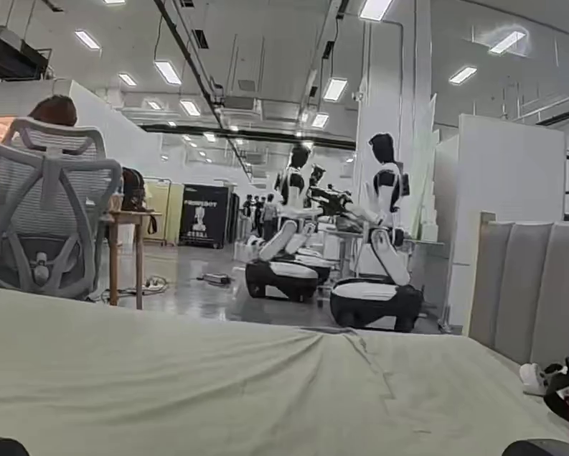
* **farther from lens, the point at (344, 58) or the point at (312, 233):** the point at (344, 58)
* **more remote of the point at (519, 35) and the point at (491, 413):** the point at (519, 35)
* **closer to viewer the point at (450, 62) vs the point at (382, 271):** the point at (382, 271)
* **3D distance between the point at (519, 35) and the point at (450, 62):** 5 feet
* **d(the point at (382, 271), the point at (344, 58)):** 16 feet
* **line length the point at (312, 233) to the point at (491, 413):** 12 feet
